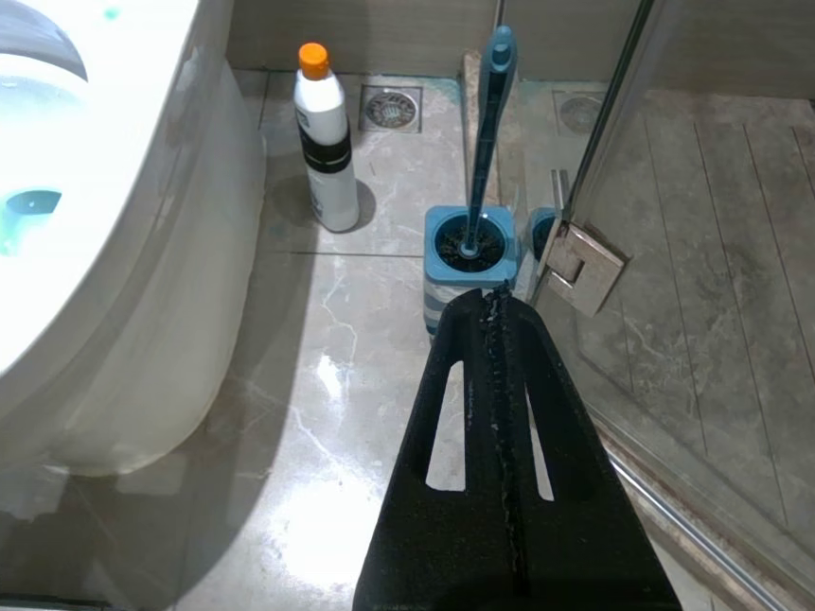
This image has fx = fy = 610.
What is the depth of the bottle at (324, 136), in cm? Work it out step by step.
Actual span ≈ 5.4 cm
Endpoints: (301, 141), (348, 133)
Apparent span = sqrt((348 - 301)^2 + (141 - 133)^2) = 48 px
Distance = focal length * actual span / apparent span = 610 * 5.4 / 48 = 68.6 cm
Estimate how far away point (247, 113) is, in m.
0.834
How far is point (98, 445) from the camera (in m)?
0.579
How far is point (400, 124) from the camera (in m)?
0.935
